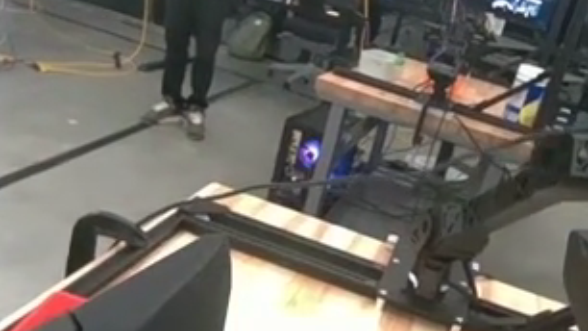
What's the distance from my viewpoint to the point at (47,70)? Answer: 14.8 feet
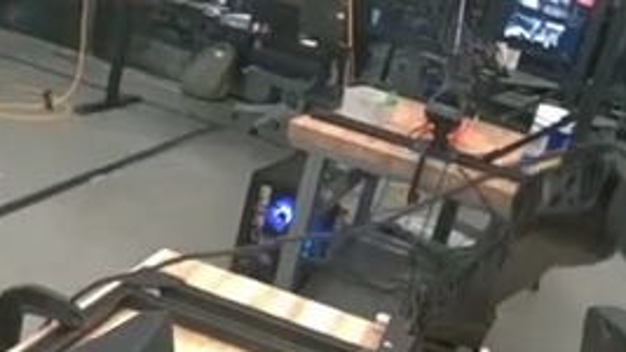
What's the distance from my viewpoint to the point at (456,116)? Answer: 7.6 feet
